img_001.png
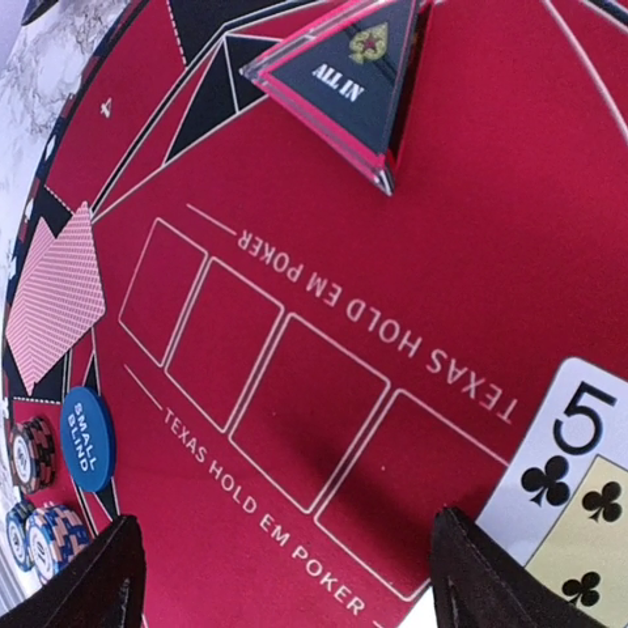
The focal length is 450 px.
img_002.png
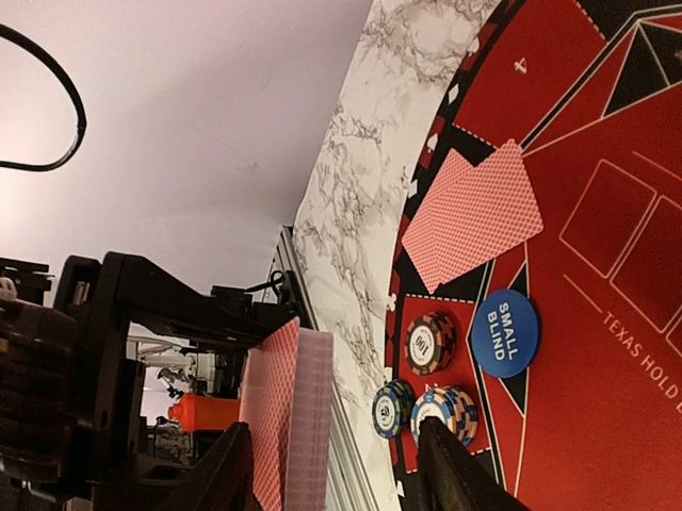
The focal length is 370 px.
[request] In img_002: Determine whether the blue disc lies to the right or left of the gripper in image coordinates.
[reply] Right.
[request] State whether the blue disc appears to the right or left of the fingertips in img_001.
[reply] Left.
